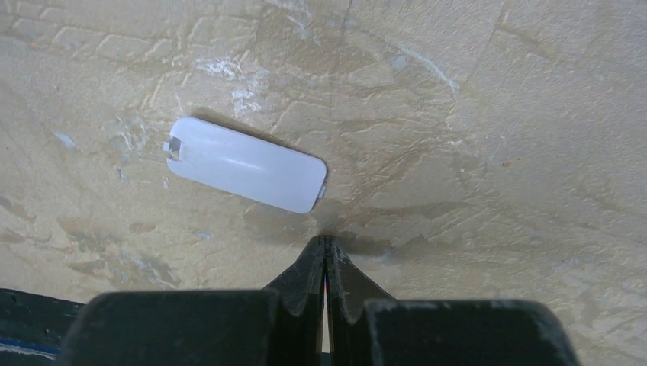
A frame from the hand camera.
In the comparison between the surface at <574, 309> and the surface at <400, 66>, the closer to the camera is the surface at <400, 66>.
The estimated depth of the surface at <555, 183> from the camera is 12.6 cm.
The distance from the surface at <400, 66> to the surface at <555, 183> is 7.5 cm.
The camera depth at the surface at <529, 65> is 10.7 cm.
The distance from the camera to the surface at <568, 92> is 10.9 cm.
Measured from the camera, the surface at <361, 75> is 11.4 cm away.
Measured from the camera, the surface at <525, 250> is 14.2 cm away.
